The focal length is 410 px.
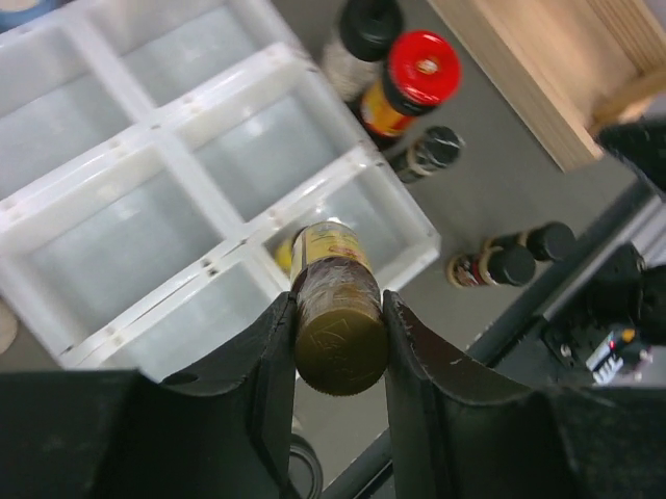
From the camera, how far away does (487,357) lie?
49.9cm

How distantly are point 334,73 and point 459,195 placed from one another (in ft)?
0.68

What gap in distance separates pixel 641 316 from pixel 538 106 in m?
0.27

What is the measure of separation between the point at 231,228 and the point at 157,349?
0.15 m

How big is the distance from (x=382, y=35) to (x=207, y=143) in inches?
7.99

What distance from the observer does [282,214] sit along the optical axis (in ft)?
1.18

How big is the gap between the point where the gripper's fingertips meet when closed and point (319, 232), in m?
0.07

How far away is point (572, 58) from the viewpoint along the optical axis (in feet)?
1.86

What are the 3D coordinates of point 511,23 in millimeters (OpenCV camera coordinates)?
(235, -308, 546)

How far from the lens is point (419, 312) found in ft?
1.54

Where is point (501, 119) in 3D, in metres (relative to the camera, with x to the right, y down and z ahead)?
(0.214, -0.172, 0.531)

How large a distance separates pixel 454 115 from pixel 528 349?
306mm

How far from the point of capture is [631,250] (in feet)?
1.81

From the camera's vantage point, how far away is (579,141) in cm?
49.8

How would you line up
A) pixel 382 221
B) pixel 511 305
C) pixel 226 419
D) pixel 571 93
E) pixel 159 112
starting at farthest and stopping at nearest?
pixel 571 93 → pixel 511 305 → pixel 382 221 → pixel 159 112 → pixel 226 419

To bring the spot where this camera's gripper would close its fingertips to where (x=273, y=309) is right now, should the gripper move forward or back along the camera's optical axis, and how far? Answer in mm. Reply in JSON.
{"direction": "back", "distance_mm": 24}

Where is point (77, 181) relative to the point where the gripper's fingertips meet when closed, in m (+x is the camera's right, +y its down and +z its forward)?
(-0.207, -0.074, 0.169)

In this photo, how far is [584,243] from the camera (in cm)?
55.7

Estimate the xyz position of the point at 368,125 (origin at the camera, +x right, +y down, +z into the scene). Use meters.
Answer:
(0.032, -0.132, 0.429)

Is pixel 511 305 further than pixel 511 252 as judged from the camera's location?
Yes

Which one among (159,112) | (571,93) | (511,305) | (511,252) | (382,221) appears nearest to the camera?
(159,112)

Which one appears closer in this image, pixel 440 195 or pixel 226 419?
pixel 226 419

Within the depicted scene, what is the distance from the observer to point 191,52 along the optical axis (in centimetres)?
43.0

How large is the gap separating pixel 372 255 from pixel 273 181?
13.6 centimetres

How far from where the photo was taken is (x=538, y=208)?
1.744 feet

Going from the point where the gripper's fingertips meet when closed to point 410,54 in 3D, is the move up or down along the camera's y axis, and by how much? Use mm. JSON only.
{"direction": "up", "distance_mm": 187}

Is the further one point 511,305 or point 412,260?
point 511,305
